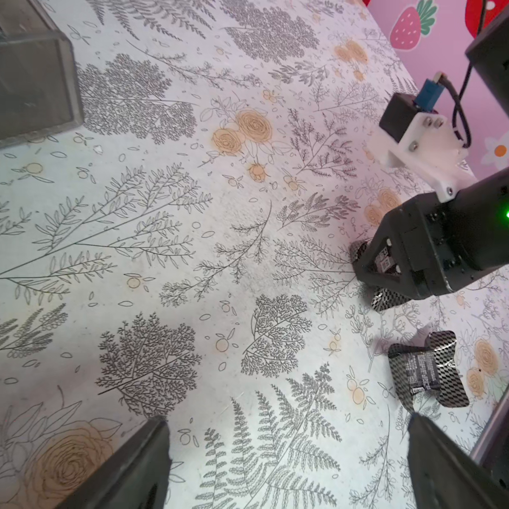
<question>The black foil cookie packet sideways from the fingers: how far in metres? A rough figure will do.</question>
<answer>0.12 m right</answer>
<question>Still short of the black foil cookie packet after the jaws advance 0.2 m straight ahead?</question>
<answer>No</answer>
